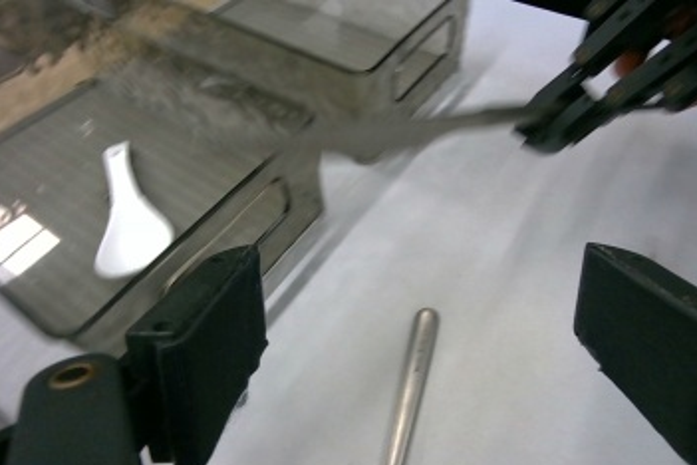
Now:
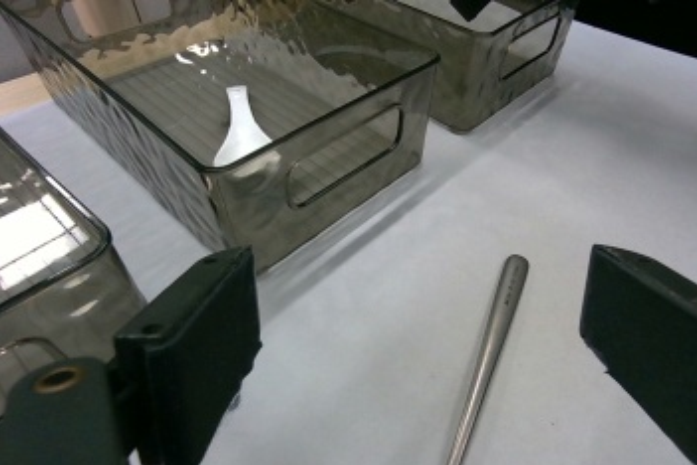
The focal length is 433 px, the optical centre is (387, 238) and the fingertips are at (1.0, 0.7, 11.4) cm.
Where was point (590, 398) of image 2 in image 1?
[501, 458]
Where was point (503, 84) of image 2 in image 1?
[401, 104]
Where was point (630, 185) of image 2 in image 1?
[539, 200]
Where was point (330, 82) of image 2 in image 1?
[217, 127]
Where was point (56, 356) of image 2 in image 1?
out of view
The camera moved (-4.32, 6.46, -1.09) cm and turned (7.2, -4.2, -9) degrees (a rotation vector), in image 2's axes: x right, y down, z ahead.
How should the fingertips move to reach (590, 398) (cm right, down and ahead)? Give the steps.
In image 1: (501, 458)
Lens distortion: small
Without the rotation = (501, 458) rotated by (-7.2, 4.2, 9) degrees = (502, 557)
Parallax in y = 557 - 398 = 159 px
Pixels from centre = 557 - 238 = 319 px
Depth = (focal length * move down - pixels from centre * move ahead) / parallax = (433 * 6.46 - 319 * (-1.09)) / 159 = (2797.18 - (-347.71)) / 159 = 3144.89 / 159 = 19.8 cm
Right of the camera = (x - centre x) * depth / focal length = (590 - 387) * 19.8 / 433 = 9.3 cm
Down from the camera = (y - centre y) * depth / focal length = (398 - 238) * 19.8 / 433 = 7.3 cm
From the fingertips = (right, down, depth) - fingertips = (9.3, 7.3, 19.8) - (1.0, 0.7, 11.4) = (8.3, 6.6, 8.4) cm
If I closed now, would that point be between the fingertips? no
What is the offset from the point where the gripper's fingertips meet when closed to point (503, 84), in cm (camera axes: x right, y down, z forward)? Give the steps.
In image 1: (401, 104)
Lens distortion: small
Without the rotation = (401, 104) rotated by (-7.2, 4.2, 9) degrees = (448, 167)
Parallax in y = 167 - 84 = 83 px
Pixels from centre = 167 - 238 = -71 px
Depth = (focal length * move down - pixels from centre * move ahead) / parallax = (433 * 6.46 - (-71) * (-1.09)) / 83 = (2797.18 - 77.39) / 83 = 2719.79 / 83 = 32.8 cm
Right of the camera ≈ 8.9 cm
Down from the camera ≈ -11.8 cm
From the fingertips = (right, down, depth) - fingertips = (8.9, -11.8, 32.8) - (1.0, 0.7, 11.4) = (7.9, -12.5, 21.4) cm
If I closed now, would that point be between the fingertips? no
